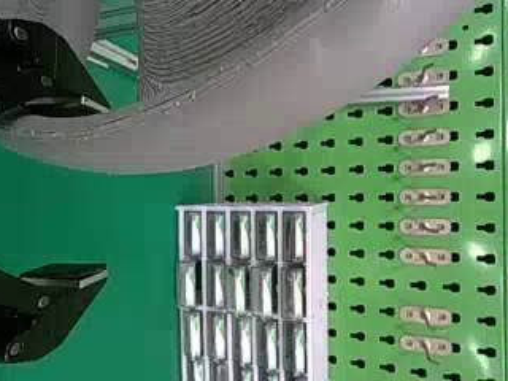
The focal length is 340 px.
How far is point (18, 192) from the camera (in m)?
0.321
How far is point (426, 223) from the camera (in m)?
0.568
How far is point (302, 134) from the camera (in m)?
0.642
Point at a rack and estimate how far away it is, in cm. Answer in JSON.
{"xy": [253, 289], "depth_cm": 50.3}
